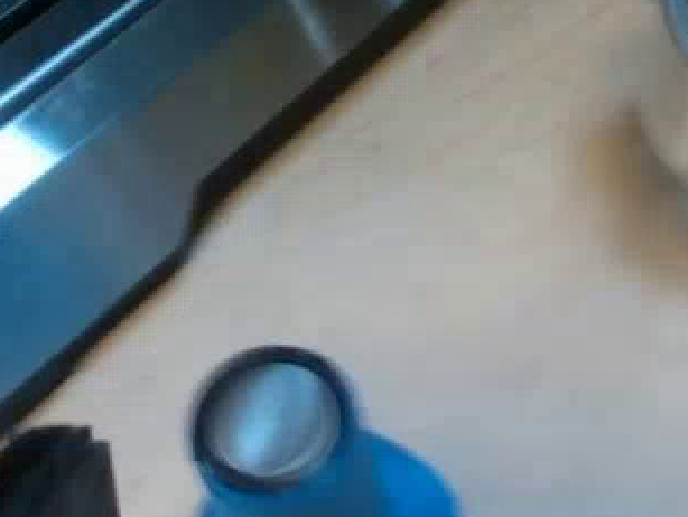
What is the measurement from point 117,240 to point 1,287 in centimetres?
2.5

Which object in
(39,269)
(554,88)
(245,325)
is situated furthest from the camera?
(554,88)

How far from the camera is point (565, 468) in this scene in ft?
0.86

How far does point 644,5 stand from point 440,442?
0.12 meters

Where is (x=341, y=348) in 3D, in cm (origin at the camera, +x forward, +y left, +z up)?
(28.3, 0.0, -1.9)

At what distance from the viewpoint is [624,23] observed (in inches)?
12.67

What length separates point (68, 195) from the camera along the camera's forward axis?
25.5 centimetres

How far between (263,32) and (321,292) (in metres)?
0.06

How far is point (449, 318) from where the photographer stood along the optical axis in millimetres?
283

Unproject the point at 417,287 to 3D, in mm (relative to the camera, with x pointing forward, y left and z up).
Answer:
(288, -16, -6)

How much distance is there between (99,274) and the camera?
0.27m

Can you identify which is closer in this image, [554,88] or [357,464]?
[357,464]

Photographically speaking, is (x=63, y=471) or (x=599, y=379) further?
(x=599, y=379)

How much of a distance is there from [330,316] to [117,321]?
0.04m

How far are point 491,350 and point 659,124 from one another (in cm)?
6.0

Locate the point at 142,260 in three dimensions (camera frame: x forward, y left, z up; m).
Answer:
(0.274, 0.040, 0.000)

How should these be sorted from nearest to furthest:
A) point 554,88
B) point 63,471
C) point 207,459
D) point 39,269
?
point 63,471
point 207,459
point 39,269
point 554,88

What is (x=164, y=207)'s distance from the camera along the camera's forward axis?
27.3 centimetres

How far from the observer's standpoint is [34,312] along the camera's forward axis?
260 mm

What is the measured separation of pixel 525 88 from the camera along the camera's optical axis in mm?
314

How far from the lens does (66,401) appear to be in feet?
0.93

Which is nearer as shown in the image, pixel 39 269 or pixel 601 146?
pixel 39 269

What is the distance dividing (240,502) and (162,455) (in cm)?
8.2
